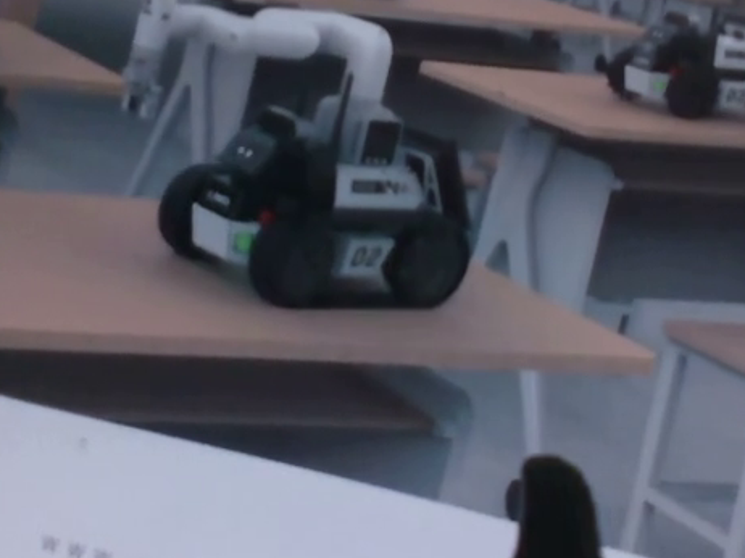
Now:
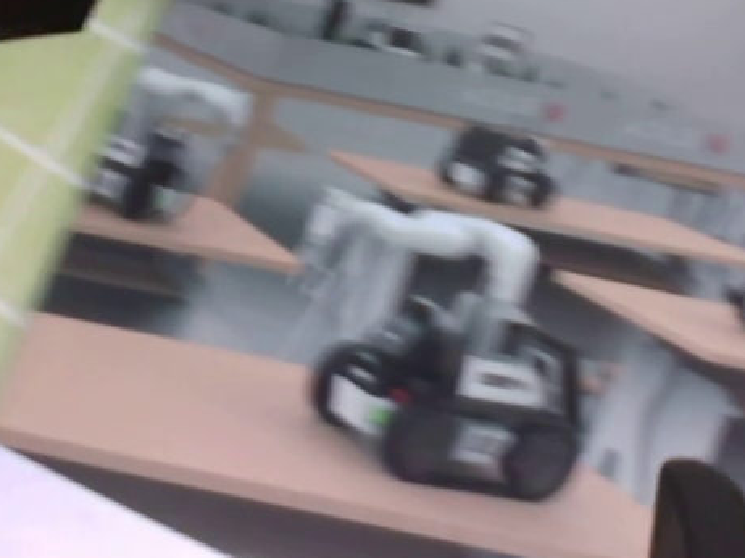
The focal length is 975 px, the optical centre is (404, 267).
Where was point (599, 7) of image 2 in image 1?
out of view
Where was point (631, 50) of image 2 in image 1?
out of view
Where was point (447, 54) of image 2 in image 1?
out of view
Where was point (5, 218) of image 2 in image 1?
out of view
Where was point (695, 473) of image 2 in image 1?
on the gripper
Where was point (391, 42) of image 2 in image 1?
out of view
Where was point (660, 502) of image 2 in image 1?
on the gripper
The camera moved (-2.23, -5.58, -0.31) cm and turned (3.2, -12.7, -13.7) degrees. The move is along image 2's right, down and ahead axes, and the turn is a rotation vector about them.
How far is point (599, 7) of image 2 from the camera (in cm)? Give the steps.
In image 1: out of view, so can't triangulate
Estimated depth ≈ 23.1 cm
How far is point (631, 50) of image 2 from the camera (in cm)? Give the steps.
In image 1: out of view, so can't triangulate
Estimated depth ≈ 22.6 cm
